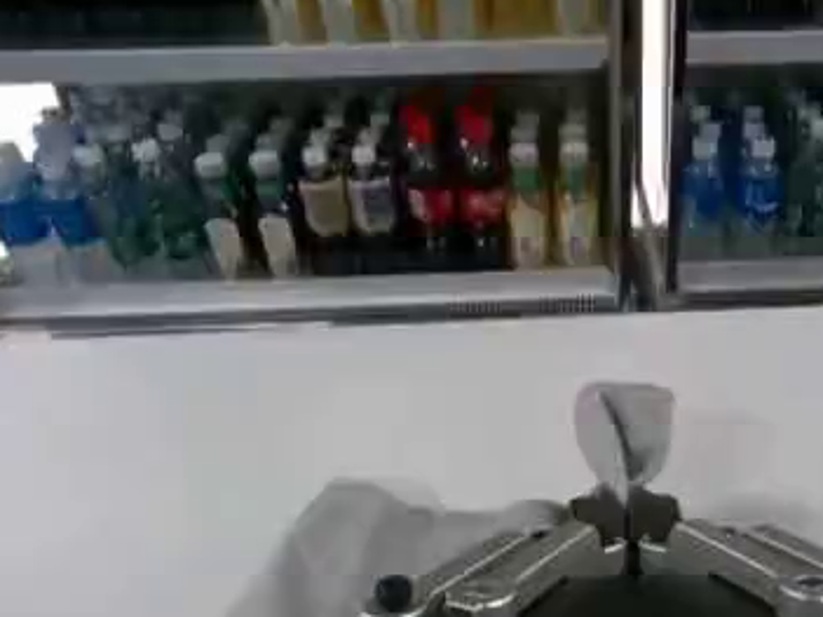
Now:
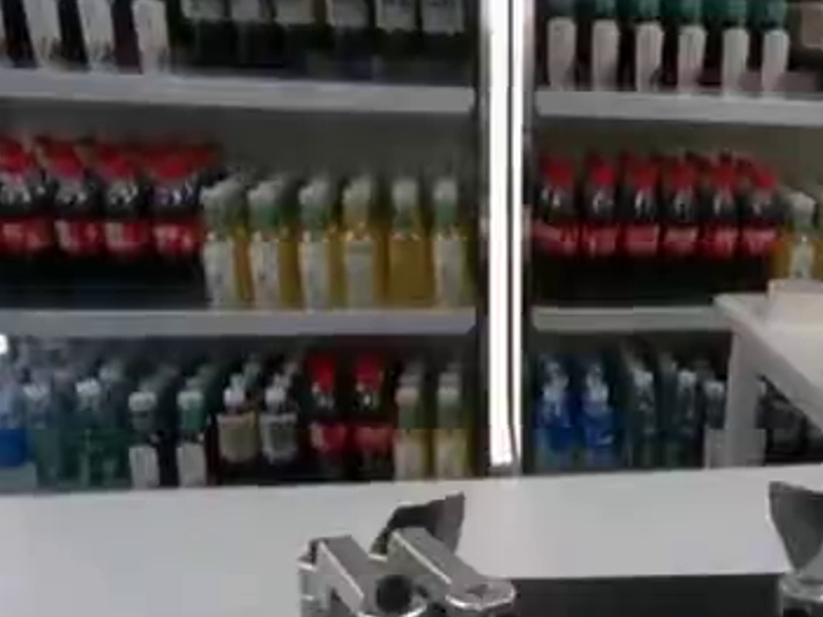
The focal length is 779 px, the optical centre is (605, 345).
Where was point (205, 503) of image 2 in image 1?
[262, 359]
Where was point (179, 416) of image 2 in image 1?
[255, 183]
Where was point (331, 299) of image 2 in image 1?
[420, 24]
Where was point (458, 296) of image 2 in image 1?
[584, 18]
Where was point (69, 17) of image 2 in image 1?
out of view
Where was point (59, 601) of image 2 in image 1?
[4, 583]
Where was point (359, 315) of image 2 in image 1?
[458, 47]
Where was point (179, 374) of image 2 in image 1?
[249, 129]
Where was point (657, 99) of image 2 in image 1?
out of view
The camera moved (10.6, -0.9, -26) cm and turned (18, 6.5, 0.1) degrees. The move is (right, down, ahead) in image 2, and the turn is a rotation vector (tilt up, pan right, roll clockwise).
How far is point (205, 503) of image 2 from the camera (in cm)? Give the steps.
In image 1: (262, 359)
Lens distortion: small
Without the rotation = (262, 359) rotated by (-18, -6.5, -0.1) degrees = (125, 624)
Shift in y = 624 - 503 = 121 px
Pixels from centre = 624 - 345 = 279 px
Depth = (focal length * move down - pixels from centre * move ahead) / shift = (779 * (-0.9) - 279 * (-26)) / 121 = (-701.1 - (-7254)) / 121 = 6552.9 / 121 = 54.2 cm
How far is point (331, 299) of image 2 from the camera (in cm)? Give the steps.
In image 1: (420, 24)
Lens distortion: small
Without the rotation = (420, 24) rotated by (-18, -6.5, -0.1) degrees = (340, 280)
Shift in y = 280 - 299 = -19 px
Pixels from centre = 280 - 345 = -65 px
Depth = (focal length * move down - pixels from centre * move ahead) / shift = (779 * (-0.9) - (-65) * (-26)) / (-19) = (-701.1 - 1690) / (-19) = -2391.1 / (-19) = 125.8 cm
